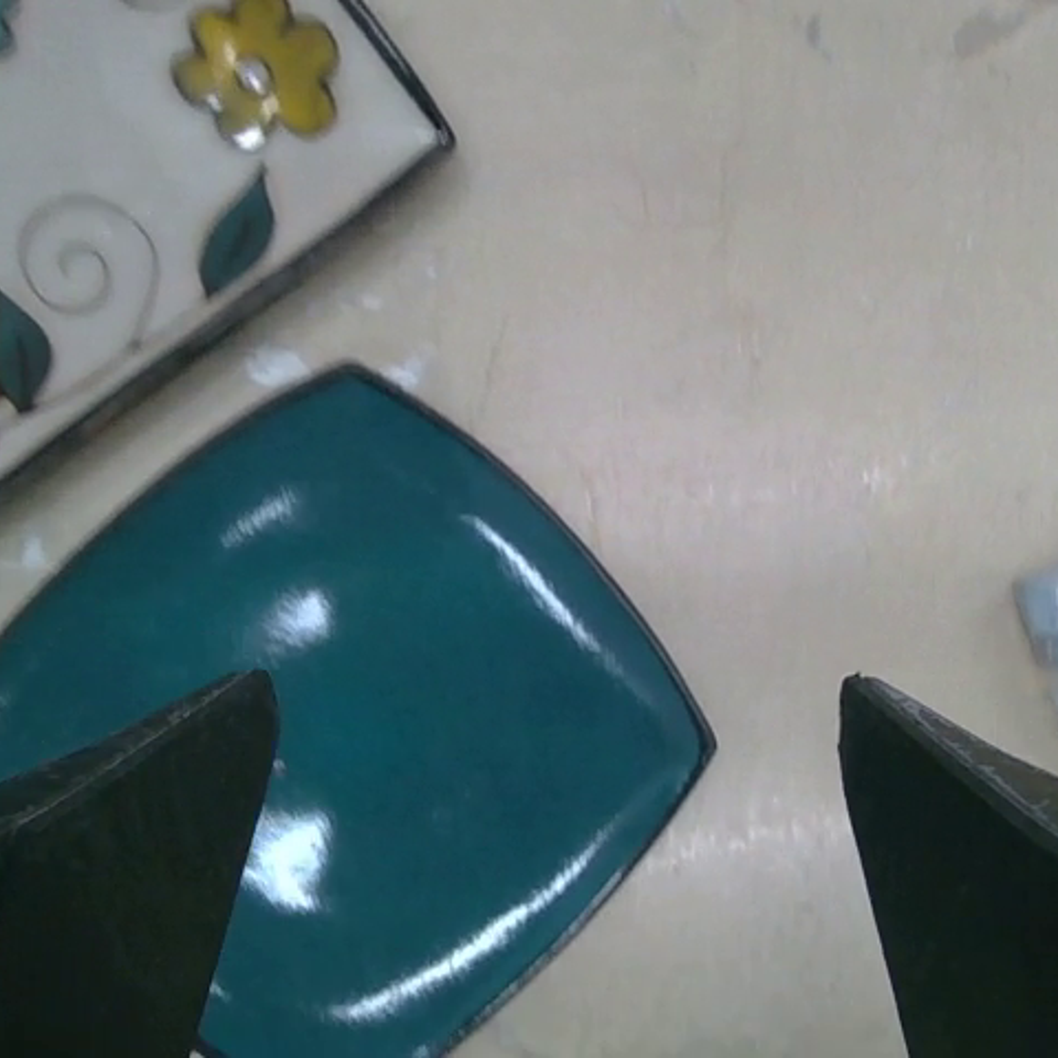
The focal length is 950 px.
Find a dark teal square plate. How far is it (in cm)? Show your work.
Pixel: (338, 556)
Edges: (113, 520), (552, 951)
Size in pixels = √((552 − 113)² + (951 − 520)²) = 615 px
Physical size ≈ 18.5 cm
Depth = focal length × physical size ÷ size in pixels = 950 × 18.5 ÷ 615 = 28.6 cm
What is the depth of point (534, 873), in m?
0.296
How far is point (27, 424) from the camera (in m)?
0.272
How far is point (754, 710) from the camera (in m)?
0.329
